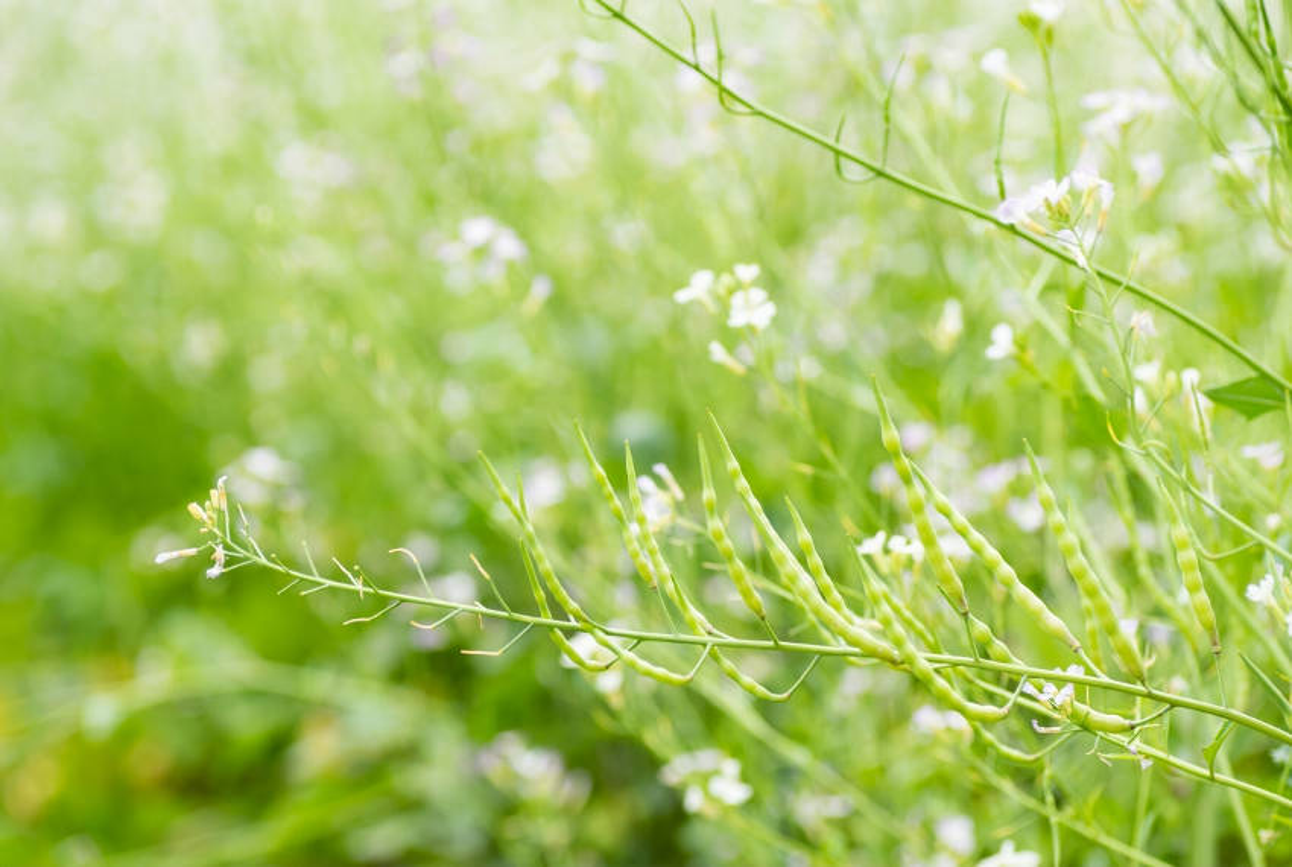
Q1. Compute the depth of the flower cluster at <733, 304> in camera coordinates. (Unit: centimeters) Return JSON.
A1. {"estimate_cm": 59.5}

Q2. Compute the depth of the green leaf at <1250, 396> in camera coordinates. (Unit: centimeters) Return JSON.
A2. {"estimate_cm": 53.8}

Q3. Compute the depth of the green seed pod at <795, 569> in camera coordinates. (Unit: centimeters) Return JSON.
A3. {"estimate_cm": 45.1}

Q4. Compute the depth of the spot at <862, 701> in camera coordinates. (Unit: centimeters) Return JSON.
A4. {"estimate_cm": 74.1}

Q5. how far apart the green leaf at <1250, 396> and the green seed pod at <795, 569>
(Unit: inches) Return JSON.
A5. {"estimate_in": 6.4}

